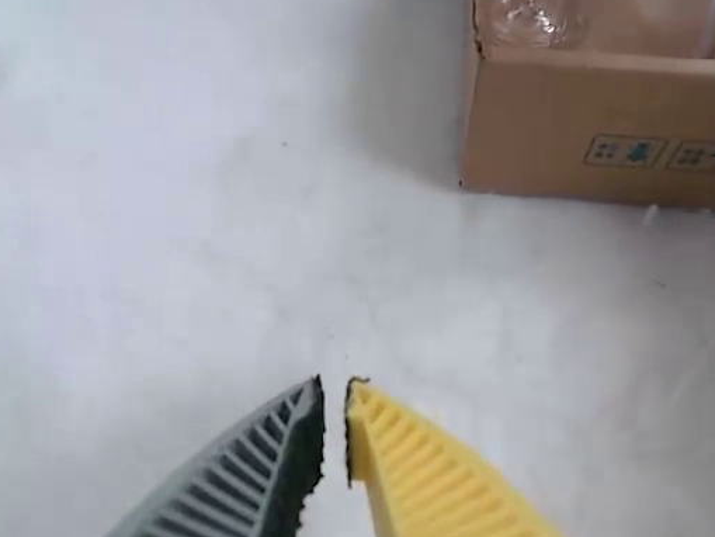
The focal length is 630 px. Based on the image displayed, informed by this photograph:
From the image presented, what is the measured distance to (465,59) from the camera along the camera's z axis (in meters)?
0.215

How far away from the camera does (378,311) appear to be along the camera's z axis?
186mm

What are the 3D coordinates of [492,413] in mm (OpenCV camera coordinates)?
(36, 39, 167)

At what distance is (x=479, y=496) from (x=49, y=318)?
149 mm

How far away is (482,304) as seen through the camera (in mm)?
184

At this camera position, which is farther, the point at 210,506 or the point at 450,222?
the point at 450,222

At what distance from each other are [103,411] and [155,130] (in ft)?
0.341

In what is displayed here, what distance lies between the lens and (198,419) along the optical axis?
17.3cm

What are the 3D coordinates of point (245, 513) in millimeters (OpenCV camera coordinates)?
(-17, 36, 93)

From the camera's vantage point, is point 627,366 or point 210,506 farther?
point 627,366

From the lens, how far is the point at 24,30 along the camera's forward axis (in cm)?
26.2

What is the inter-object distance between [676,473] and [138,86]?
0.219 metres

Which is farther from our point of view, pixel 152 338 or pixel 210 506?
pixel 152 338

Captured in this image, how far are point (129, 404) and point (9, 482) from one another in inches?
1.38

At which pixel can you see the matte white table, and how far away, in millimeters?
(128, 200), 215 millimeters

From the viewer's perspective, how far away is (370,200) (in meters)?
0.207

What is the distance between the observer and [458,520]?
0.091 m

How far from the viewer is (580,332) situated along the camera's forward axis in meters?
0.177
